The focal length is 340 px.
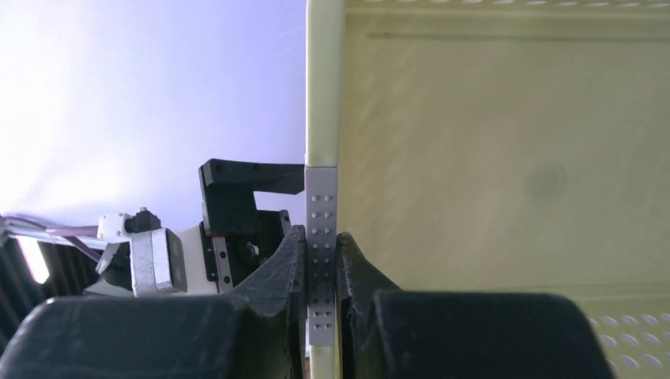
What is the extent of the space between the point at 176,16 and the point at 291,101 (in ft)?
0.692

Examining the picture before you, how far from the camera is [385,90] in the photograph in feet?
0.593

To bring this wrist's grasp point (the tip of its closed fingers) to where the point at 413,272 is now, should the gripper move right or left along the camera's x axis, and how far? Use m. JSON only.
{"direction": "right", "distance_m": 0.056}

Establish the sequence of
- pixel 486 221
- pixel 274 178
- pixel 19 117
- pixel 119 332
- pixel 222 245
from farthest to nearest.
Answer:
1. pixel 19 117
2. pixel 274 178
3. pixel 222 245
4. pixel 486 221
5. pixel 119 332

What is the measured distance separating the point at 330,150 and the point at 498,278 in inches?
6.80

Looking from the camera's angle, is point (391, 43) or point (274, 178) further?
point (274, 178)

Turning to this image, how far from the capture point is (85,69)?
545mm

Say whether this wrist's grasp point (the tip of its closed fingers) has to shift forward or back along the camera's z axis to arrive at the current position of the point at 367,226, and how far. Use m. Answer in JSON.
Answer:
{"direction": "forward", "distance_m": 0.056}

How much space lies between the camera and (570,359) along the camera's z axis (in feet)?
0.098

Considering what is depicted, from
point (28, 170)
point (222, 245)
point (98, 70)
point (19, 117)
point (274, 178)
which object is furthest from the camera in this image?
point (28, 170)

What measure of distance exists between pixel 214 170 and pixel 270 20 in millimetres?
335

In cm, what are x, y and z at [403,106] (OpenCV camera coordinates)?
(3.9, -4.7, 18.5)

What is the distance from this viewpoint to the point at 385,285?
0.271 ft

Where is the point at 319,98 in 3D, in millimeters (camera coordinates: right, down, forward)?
(-4, -30, 109)

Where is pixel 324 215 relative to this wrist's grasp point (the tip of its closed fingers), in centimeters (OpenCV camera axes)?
(0.1, -1.1, -3.1)

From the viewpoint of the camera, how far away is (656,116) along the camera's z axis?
20.2 centimetres

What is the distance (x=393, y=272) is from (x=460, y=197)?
6.2 cm

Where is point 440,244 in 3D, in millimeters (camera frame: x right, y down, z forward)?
(69, 32, 215)

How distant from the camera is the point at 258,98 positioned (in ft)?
1.934

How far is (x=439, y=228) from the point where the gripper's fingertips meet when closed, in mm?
95

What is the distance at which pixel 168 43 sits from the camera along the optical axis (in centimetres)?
52.6

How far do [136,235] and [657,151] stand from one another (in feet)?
1.099

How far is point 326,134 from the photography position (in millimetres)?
112

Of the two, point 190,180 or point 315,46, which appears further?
point 190,180

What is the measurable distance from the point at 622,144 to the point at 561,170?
4.0 centimetres

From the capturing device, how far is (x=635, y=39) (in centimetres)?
18.6

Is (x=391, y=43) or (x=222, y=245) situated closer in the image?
(x=391, y=43)
